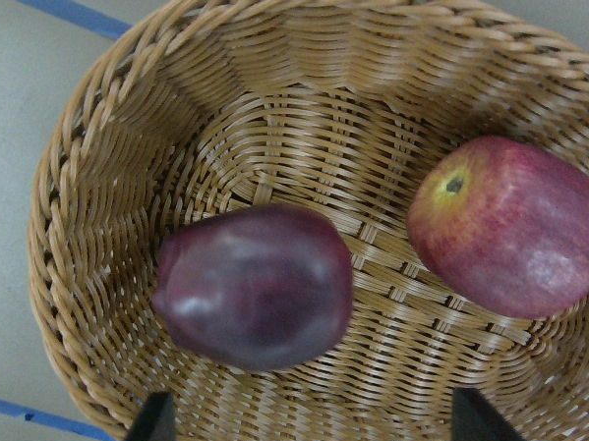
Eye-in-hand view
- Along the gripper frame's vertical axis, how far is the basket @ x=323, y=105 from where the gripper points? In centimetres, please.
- Shift 11.5 cm up.
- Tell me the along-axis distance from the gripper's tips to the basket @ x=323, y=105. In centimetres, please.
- Looks like 8.3 cm.
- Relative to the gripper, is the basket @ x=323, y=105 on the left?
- No.
